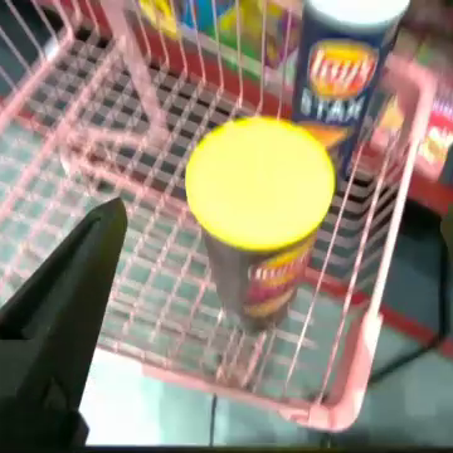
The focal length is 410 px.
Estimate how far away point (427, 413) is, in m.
0.966
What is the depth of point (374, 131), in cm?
60.1
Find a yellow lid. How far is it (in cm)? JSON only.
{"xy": [261, 171], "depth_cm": 20.0}
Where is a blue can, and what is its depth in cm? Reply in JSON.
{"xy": [347, 25], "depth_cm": 25.6}
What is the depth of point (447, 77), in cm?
61.7
